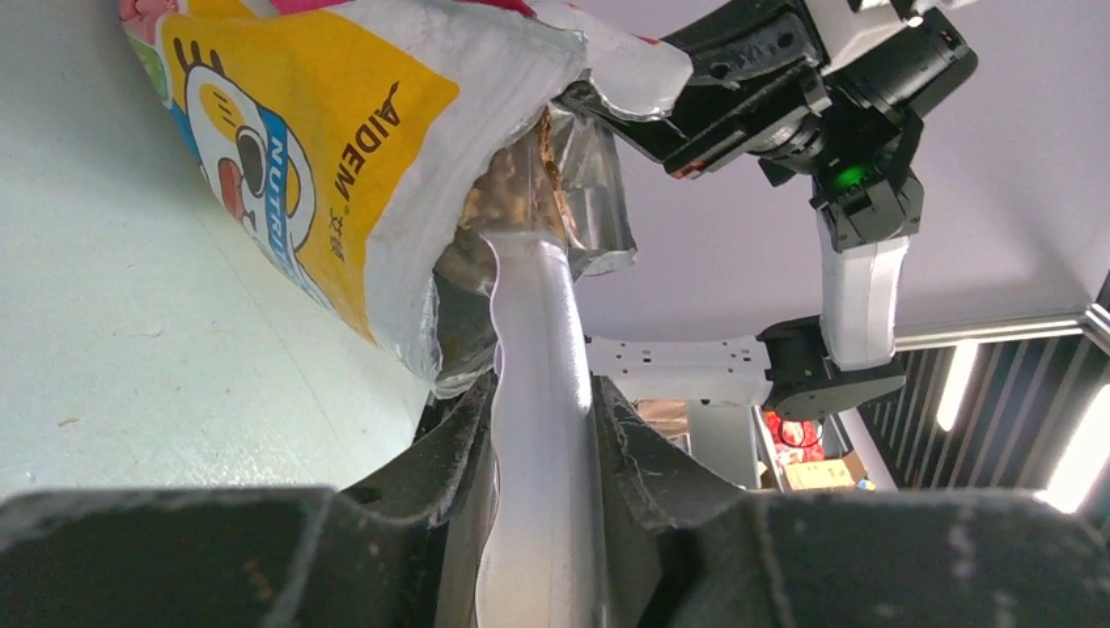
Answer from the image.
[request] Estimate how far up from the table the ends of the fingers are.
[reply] 20 cm
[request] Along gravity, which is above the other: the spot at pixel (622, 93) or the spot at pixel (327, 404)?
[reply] the spot at pixel (622, 93)
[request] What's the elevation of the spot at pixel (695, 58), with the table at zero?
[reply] 27 cm
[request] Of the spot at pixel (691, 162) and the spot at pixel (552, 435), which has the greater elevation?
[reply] the spot at pixel (691, 162)
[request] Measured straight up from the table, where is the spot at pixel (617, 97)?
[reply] 22 cm
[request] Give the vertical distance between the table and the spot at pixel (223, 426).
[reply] 0 cm
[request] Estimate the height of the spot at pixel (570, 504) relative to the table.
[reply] 21 cm
